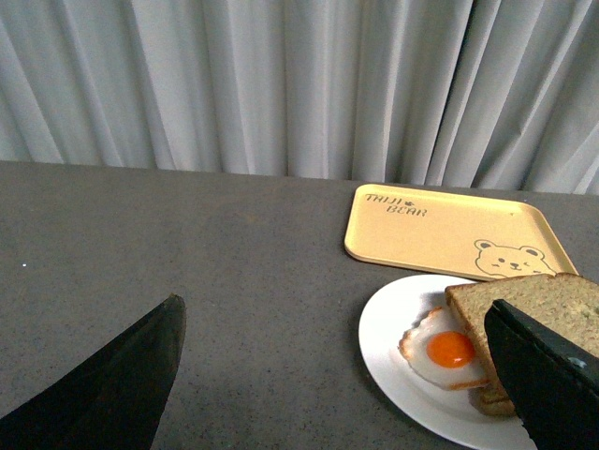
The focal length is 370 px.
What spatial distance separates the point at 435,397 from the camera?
0.339 meters

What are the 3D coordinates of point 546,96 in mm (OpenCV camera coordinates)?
(406, -220, 608)

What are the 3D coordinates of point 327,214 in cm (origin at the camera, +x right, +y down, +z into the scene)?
(4.7, -2.7, 62.7)

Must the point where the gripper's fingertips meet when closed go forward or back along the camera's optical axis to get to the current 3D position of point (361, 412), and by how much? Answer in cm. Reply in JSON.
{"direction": "forward", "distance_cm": 22.8}

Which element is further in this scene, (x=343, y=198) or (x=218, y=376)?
(x=343, y=198)

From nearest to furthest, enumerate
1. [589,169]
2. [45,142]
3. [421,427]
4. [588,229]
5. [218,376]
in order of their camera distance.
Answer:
[421,427] < [218,376] < [588,229] < [589,169] < [45,142]

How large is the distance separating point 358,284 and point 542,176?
0.462 m

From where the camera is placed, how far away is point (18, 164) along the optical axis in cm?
80.2

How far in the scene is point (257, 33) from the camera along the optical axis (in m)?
0.613

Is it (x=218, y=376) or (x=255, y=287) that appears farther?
(x=255, y=287)

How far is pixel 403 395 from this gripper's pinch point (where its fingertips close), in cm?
26.1

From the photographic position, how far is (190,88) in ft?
2.222

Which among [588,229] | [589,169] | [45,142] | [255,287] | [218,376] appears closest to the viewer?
[218,376]

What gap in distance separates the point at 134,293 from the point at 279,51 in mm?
453

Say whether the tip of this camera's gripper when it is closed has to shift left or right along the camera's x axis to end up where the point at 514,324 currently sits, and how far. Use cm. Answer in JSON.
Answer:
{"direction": "right", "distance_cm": 4.2}

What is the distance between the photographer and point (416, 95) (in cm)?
64.6

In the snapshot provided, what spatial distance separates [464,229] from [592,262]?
0.173m

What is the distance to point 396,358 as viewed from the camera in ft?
1.211

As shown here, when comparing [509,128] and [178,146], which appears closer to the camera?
[509,128]

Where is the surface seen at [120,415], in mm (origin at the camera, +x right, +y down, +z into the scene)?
(-34, 36, 71)

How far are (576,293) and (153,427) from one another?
0.419 m

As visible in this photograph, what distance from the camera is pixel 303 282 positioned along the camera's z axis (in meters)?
0.477

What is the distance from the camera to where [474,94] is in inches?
23.78

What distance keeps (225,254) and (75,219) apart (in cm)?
27.9

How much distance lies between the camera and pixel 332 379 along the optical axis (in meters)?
0.357

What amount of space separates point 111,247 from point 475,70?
24.13 inches

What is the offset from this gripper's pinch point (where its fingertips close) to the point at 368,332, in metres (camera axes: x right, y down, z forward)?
(0.061, 0.081, 0.274)
